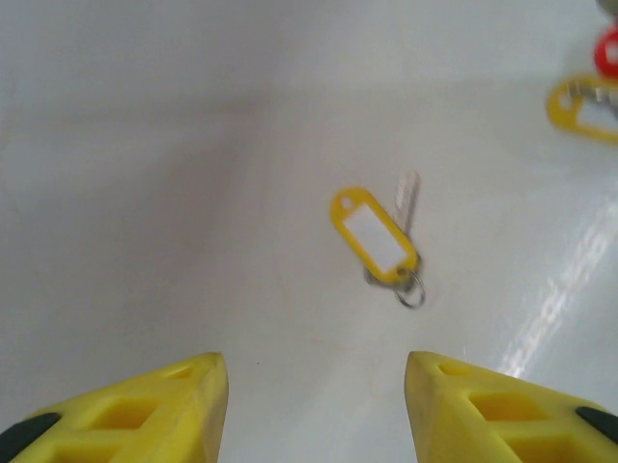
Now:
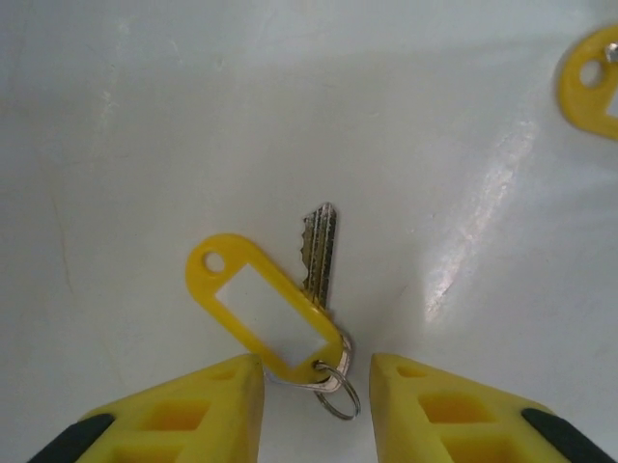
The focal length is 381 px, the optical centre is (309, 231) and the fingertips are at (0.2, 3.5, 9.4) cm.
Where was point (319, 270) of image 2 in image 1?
[405, 211]
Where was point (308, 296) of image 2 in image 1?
[398, 226]
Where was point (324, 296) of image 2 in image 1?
[408, 227]
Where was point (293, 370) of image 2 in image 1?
[384, 272]
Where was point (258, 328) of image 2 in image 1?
[366, 244]
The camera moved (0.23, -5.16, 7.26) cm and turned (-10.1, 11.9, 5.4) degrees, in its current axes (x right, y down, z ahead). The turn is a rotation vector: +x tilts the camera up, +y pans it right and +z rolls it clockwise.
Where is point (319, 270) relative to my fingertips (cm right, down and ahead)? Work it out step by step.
Same point in image 1: (405, 211)
Lens distortion: small
With the camera's turn undone = (405, 211) rotated by (10.1, -11.9, -5.4) degrees = (320, 138)
Disparity in y = 138 − 270 = -132 px
Pixels from centre = 138 − 231 = -93 px
Depth = (focal length × move down − pixels from centre × move ahead) ÷ disparity = (381 × (-5.16) − (-93) × 7.26) ÷ (-132) = (-1965.96 − (-675.18)) ÷ (-132) = -1290.78 ÷ (-132) = 9.8 cm
Right of the camera = (x − centre x) × depth ÷ focal length = (319 − 309) × 9.8 ÷ 381 = 0.3 cm
Down from the camera = (y − centre y) × depth ÷ focal length = (270 − 231) × 9.8 ÷ 381 = 1.0 cm
From the fingertips = (right, down, depth) − fingertips = (0.3, 1.0, 9.8) − (0.2, 3.5, 9.4) = (0.1, -2.5, 0.4) cm
If I closed now, would that point be between the fingertips? no
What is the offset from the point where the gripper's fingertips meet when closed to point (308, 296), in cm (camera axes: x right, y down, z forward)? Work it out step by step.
Same point in image 1: (398, 226)
Lens distortion: small
With the camera's turn undone = (398, 226) rotated by (10.1, -11.9, -5.4) degrees = (314, 154)
Disparity in y = 154 − 296 = -142 px
Pixels from centre = 154 − 231 = -77 px
Depth = (focal length × move down − pixels from centre × move ahead) ÷ disparity = (381 × (-5.16) − (-77) × 7.26) ÷ (-142) = (-1965.96 − (-559.02)) ÷ (-142) = -1406.94 ÷ (-142) = 9.9 cm
Right of the camera = (x − centre x) × depth ÷ focal length = (308 − 309) × 9.9 ÷ 381 = 0.0 cm
Down from the camera = (y − centre y) × depth ÷ focal length = (296 − 231) × 9.9 ÷ 381 = 1.7 cm
From the fingertips = (right, down, depth) − fingertips = (0.0, 1.7, 9.9) − (0.2, 3.5, 9.4) = (-0.2, -1.8, 0.5) cm
If I closed now, would that point be between the fingertips? maybe
